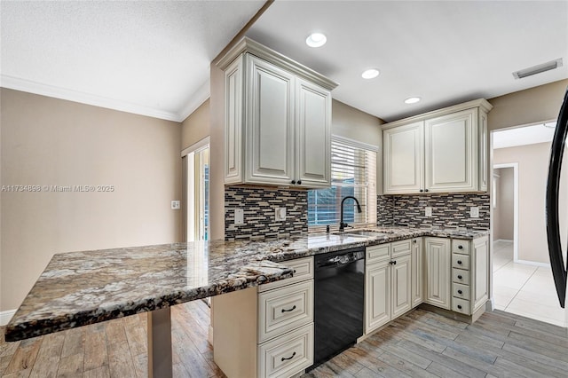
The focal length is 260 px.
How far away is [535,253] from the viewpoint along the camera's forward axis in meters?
5.11

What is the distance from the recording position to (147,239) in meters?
3.44

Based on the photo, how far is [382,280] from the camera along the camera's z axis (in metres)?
2.39

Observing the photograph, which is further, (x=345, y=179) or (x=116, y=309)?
(x=345, y=179)

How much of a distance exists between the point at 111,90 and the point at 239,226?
2282 millimetres

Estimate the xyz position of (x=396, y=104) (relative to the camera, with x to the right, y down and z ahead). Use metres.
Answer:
(1.41, -1.06, 3.22)

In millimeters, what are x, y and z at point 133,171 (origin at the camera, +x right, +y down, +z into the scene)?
(-1971, -227, 3367)

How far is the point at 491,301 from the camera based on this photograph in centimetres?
292

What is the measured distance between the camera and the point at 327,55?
85.8 inches

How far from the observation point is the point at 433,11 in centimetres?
169

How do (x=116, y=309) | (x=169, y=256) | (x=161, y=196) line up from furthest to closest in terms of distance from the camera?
(x=161, y=196) > (x=169, y=256) > (x=116, y=309)

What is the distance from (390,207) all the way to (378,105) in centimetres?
149

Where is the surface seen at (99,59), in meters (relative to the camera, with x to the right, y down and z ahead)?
(-1.63, -1.15, 2.27)

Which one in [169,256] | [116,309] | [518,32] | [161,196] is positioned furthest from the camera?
[161,196]

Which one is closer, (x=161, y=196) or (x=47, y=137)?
(x=47, y=137)

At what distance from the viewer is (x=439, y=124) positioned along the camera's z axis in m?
3.15

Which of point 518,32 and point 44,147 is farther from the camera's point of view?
point 44,147

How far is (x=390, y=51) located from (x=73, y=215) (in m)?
3.66

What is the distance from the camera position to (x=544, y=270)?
4.68 metres

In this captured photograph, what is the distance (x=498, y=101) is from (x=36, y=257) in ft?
17.8

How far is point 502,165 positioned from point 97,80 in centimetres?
733

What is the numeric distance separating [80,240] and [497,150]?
7.79 m

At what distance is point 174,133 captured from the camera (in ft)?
12.2
